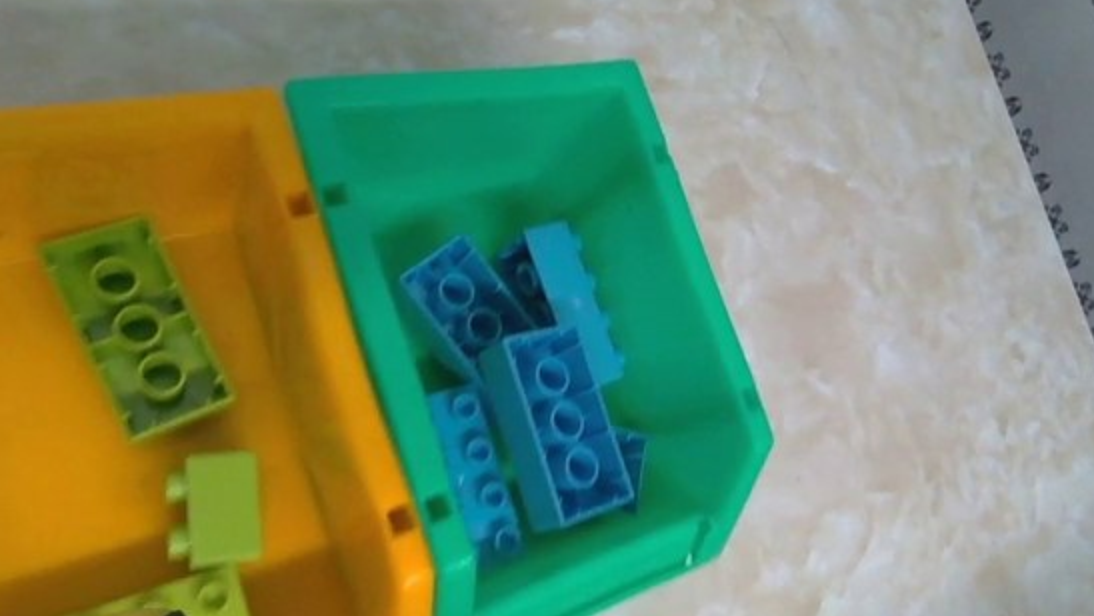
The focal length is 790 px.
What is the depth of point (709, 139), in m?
0.386
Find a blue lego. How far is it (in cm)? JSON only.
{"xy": [541, 387], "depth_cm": 26.4}
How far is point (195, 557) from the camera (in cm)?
22.1
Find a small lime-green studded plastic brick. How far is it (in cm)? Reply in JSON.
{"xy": [221, 533], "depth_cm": 22.5}
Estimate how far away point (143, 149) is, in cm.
20.3
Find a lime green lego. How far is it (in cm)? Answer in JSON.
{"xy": [115, 277], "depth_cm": 23.9}
